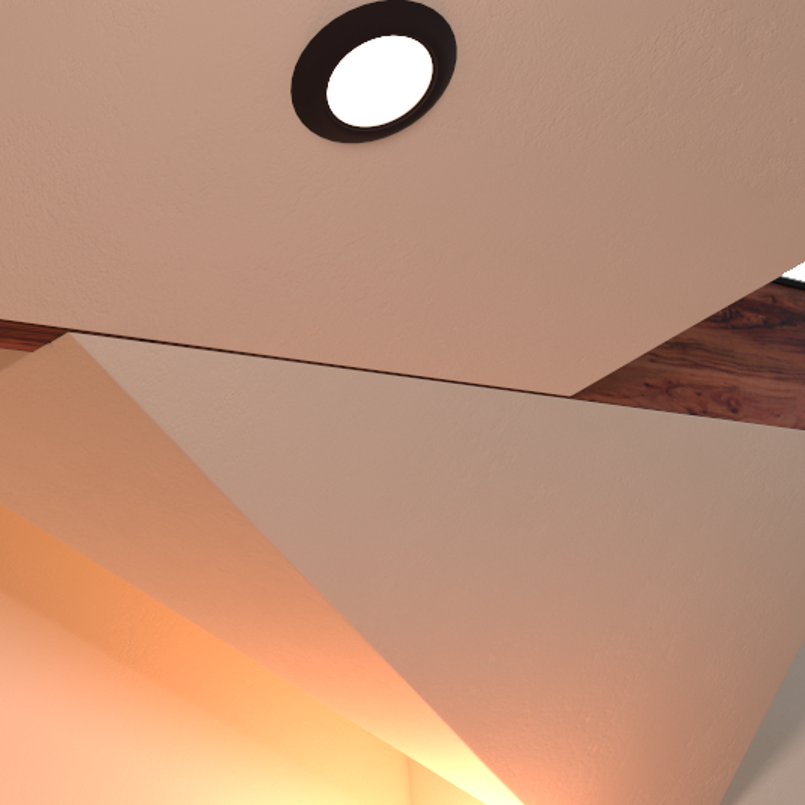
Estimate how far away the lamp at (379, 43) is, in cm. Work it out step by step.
Edges: (294, 71), (454, 71)
True span: about 21.9 cm
Span in pixels = 454 - 294 = 160 px
Focal length: about 1330 px
Depth = focal length * true span / span in pixels = 1330 * 21.9 / 160 = 182.0 cm
